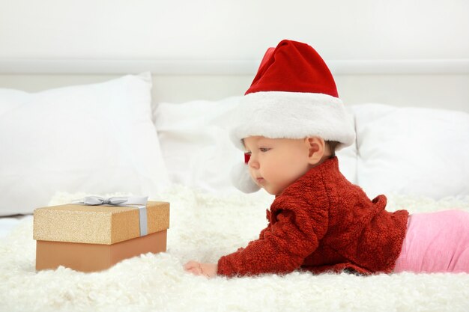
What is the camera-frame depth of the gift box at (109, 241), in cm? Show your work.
Edges: (33, 238), (167, 233)
True size across the view ≈ 23.1 cm
Apparent size = √((167 - 33)² + (238 - 233)²) = 134 px
Focal length ≈ 510 px
Distance from the camera = focal length × true size / apparent size = 510 × 23.1 / 134 = 87.9 cm
